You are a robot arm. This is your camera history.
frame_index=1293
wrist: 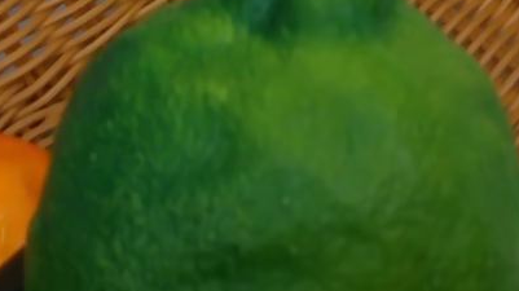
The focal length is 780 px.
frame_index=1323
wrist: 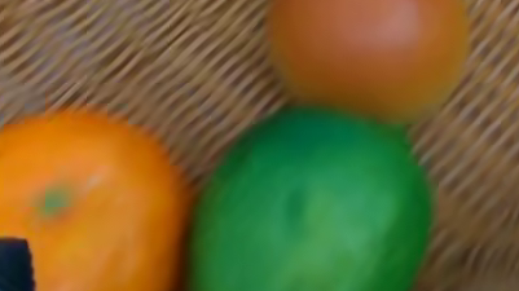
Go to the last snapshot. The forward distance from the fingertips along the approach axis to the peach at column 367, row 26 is 13.2 centimetres.
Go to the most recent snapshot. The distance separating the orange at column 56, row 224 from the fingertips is 10.7 centimetres.
